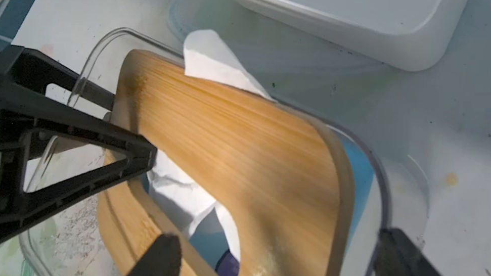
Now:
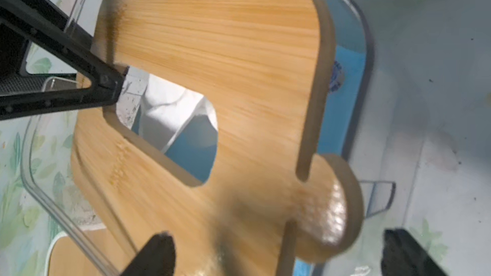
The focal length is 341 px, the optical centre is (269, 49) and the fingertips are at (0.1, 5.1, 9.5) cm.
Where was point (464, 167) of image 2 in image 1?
[428, 246]
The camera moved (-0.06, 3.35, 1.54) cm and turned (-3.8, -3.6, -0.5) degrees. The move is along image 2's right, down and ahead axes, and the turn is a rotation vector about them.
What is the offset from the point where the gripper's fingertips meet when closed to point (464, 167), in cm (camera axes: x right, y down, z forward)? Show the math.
Match in image 1: (428, 246)
Lens distortion: small, but non-square pixels can throw off triangulation
Estimated depth ≈ 17.1 cm
Right of the camera ≈ 9.8 cm
Down from the camera ≈ 5.5 cm
From the fingertips = (right, down, depth) − fingertips = (9.8, 5.5, 17.1) − (0.1, 5.1, 9.5) = (9.7, 0.4, 7.6) cm
Between the fingers? no
